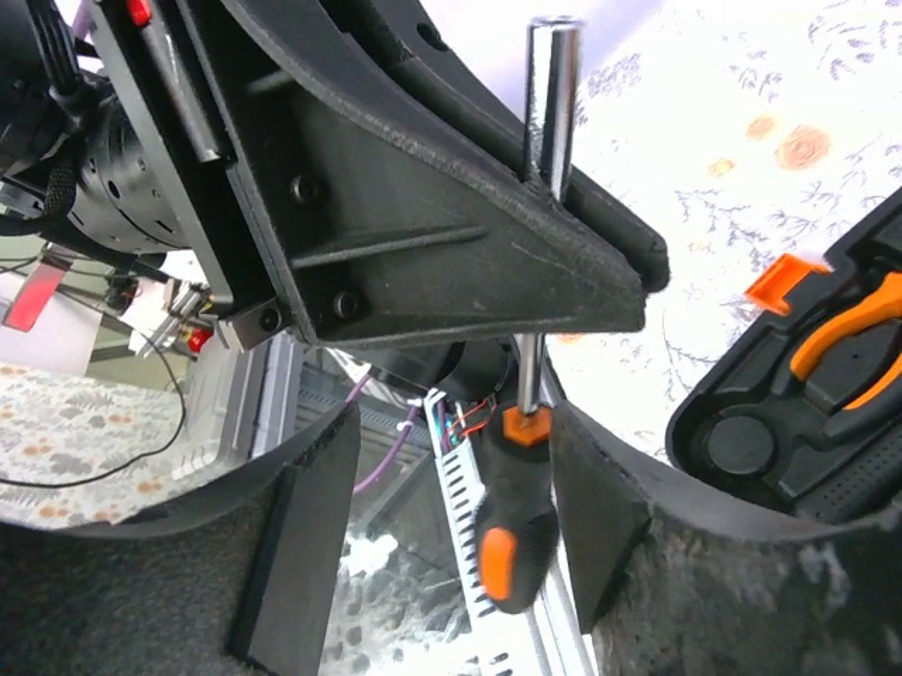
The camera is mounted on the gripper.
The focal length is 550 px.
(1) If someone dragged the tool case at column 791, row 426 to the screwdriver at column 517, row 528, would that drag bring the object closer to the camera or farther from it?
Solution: Closer.
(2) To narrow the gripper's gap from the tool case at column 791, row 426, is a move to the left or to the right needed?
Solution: Right.
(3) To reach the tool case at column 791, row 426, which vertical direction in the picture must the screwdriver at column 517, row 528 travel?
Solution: Up.
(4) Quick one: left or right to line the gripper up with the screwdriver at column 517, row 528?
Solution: Right.
